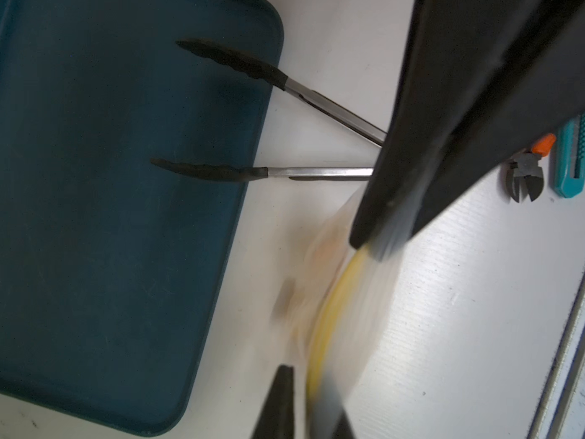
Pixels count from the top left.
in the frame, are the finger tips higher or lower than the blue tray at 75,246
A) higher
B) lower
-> B
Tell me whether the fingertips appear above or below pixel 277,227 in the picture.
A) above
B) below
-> B
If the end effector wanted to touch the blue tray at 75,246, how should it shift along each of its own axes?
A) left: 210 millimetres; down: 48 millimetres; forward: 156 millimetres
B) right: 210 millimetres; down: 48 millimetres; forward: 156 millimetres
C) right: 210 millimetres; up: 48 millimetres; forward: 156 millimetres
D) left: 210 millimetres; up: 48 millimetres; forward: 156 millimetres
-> A
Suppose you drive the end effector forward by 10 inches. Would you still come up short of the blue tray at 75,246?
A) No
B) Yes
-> A
